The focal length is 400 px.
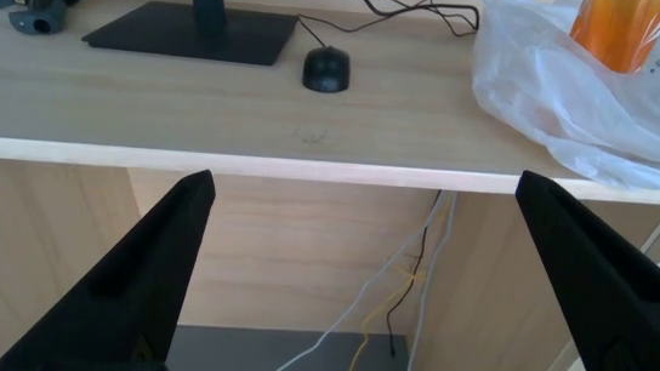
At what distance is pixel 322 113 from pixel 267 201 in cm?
57.7

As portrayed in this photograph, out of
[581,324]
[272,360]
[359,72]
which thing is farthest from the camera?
[272,360]

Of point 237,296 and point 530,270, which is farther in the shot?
point 237,296

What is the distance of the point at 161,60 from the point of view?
46.4cm

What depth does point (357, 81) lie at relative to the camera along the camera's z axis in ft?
1.484

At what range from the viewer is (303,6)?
72.7cm

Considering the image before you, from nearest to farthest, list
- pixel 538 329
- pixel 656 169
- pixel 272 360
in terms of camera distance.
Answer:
pixel 656 169
pixel 538 329
pixel 272 360

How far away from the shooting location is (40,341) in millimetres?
69

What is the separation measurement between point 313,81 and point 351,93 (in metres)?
0.042

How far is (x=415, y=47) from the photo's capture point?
576mm

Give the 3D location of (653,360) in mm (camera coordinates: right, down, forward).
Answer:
(60, 33, 71)

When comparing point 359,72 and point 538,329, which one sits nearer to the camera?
point 359,72

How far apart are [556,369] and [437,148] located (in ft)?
1.297

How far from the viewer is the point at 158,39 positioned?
49.8cm

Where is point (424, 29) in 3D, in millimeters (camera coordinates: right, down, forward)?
(157, -262, 667)

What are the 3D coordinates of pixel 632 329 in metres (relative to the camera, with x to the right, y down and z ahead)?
(0.060, 0.029, 0.076)

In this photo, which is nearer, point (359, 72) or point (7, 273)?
point (359, 72)

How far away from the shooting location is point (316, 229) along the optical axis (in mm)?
974

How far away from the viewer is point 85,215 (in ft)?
2.442

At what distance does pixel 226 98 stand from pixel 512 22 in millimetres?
282

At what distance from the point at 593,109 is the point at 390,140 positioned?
15.6cm

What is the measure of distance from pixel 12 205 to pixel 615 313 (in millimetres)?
720

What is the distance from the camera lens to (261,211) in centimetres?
94.5
